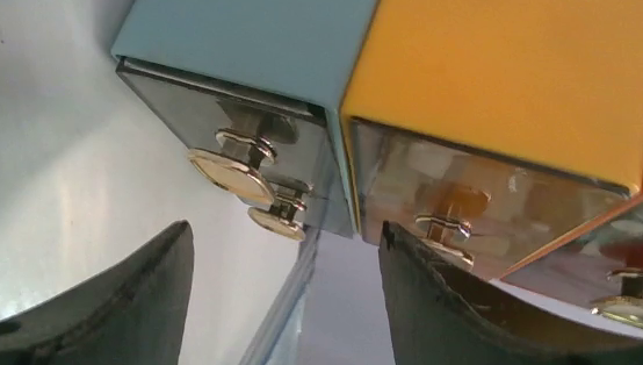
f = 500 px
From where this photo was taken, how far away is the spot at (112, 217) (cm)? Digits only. 16.9
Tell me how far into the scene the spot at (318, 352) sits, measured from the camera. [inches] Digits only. 27.6
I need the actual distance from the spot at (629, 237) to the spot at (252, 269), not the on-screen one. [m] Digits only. 0.265
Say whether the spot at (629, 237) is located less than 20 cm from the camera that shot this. yes
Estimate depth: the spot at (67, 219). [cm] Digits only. 14.6
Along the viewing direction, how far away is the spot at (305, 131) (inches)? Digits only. 5.6
